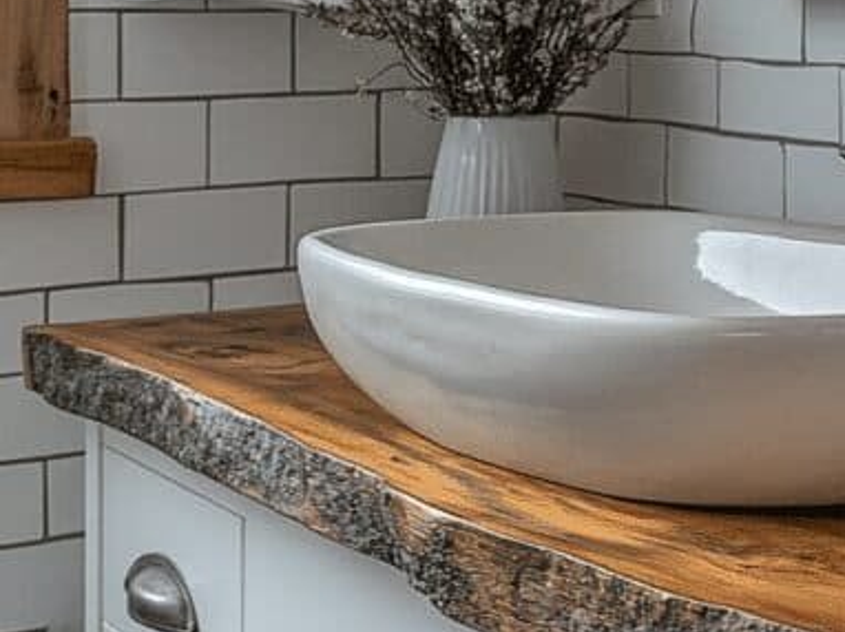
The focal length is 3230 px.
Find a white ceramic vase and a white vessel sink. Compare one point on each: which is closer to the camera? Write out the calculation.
White ceramic vase: at (494, 169), depth: about 251.1 cm
White vessel sink: at (715, 348), depth: about 179.8 cm
Comparison: 179.8 < 251.1
Answer: white vessel sink
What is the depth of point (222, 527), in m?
2.256
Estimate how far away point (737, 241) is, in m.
2.266
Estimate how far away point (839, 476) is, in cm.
185.8
